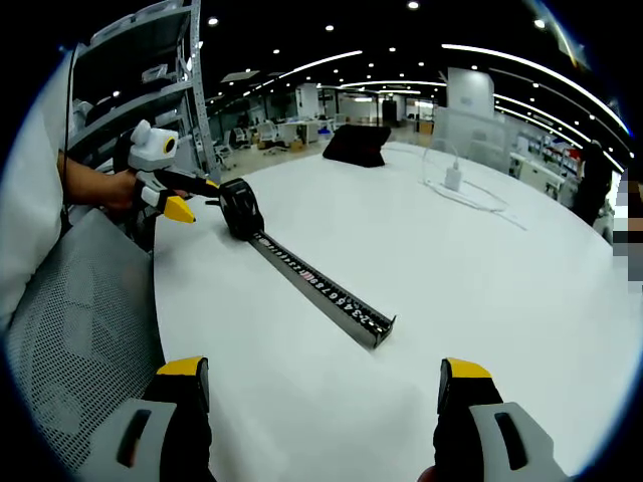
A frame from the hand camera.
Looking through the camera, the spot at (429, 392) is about 12.8 centimeters away.
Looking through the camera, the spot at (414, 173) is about 50.9 centimeters away.
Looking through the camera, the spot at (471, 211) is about 34.2 centimeters away.
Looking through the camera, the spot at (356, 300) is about 19.2 centimeters away.
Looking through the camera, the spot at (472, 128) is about 78.7 centimeters away.
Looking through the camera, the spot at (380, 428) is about 11.2 centimeters away.
